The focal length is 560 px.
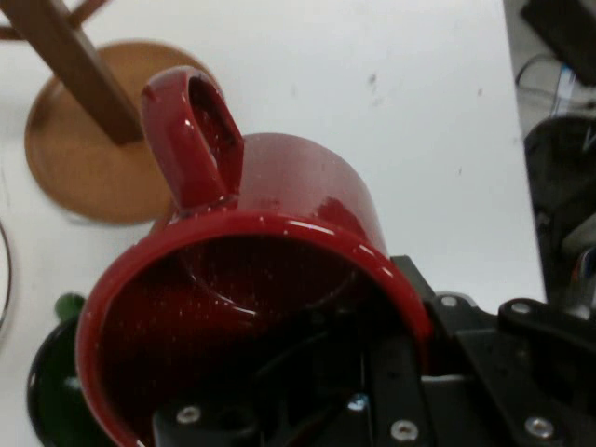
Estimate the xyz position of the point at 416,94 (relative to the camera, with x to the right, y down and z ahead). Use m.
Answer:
(0.092, -0.100, 0.439)

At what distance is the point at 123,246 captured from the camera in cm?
41.1

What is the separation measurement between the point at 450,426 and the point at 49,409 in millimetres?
277

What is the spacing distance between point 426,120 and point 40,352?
0.307 metres

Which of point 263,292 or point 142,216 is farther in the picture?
point 142,216

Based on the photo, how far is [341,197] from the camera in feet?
0.501

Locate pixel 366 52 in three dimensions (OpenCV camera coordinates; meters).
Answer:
(0.054, -0.136, 0.453)

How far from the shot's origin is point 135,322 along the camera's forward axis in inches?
6.71

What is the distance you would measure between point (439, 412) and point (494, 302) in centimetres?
30.3

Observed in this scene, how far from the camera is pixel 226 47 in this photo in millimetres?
460

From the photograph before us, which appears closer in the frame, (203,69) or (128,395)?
(128,395)

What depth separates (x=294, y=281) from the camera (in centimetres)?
21.2

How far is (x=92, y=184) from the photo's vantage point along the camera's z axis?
409 mm

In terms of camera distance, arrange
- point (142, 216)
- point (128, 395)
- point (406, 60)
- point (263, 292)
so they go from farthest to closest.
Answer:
point (406, 60), point (142, 216), point (263, 292), point (128, 395)

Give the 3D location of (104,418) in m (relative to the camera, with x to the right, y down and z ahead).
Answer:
(-0.050, 0.051, 0.147)

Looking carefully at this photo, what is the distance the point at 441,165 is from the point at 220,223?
12.77 inches

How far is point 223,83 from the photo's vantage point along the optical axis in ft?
1.475

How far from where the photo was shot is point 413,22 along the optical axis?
0.460 m

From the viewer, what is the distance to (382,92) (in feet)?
1.448

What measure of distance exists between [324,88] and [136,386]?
1.076 feet

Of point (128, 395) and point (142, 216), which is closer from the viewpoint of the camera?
point (128, 395)

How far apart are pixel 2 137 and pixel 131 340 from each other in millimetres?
345

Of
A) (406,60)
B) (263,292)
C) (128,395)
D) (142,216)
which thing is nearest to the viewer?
(128,395)
